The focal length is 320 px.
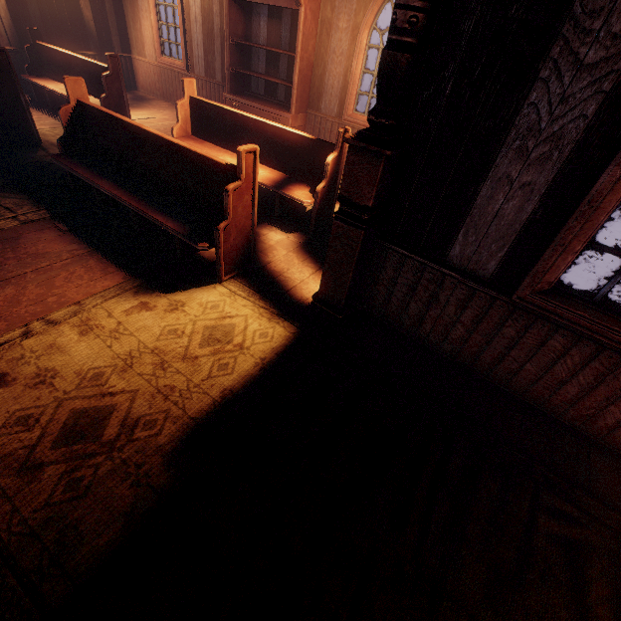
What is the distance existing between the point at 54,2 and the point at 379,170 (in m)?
10.5

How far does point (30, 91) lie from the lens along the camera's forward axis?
7.85 m

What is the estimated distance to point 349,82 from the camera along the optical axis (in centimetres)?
612

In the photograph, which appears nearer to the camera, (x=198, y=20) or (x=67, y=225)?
(x=67, y=225)

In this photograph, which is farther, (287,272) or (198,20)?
(198,20)

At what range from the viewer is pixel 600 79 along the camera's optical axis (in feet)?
5.71

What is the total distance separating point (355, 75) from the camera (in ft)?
19.7

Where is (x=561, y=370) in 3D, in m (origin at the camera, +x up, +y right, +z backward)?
(-0.48, 2.00, -2.54)

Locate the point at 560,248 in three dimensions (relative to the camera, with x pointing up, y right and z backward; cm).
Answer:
(41, 166, -213)

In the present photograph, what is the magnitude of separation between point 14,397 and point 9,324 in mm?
832

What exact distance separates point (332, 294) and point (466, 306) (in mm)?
1167

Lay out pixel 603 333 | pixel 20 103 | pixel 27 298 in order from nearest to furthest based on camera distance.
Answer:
pixel 603 333, pixel 27 298, pixel 20 103

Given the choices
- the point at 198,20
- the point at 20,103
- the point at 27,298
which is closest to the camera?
the point at 27,298

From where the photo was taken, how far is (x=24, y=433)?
2.00 meters

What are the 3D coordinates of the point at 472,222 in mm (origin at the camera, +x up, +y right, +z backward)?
(673, 1235, -2444)

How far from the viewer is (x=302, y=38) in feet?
19.3

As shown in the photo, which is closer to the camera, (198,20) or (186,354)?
(186,354)

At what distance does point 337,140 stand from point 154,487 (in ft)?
13.1

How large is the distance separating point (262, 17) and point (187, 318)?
23.4 feet

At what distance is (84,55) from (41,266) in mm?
8700

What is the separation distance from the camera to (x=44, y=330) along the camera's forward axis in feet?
8.54

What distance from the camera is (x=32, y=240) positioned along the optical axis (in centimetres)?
352

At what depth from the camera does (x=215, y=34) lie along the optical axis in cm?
738
